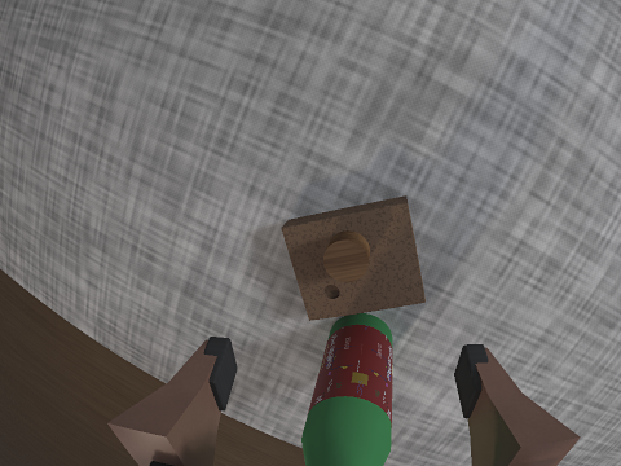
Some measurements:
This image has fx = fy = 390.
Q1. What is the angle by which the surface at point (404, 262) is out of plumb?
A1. 90°

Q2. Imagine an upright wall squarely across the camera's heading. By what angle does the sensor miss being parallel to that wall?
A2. 68°

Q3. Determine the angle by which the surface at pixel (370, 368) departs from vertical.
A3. 0°

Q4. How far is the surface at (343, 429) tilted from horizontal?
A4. 72°

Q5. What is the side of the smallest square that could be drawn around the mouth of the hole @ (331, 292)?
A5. 1.0 centimetres

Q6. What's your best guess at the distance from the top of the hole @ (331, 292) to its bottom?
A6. 0.3 centimetres

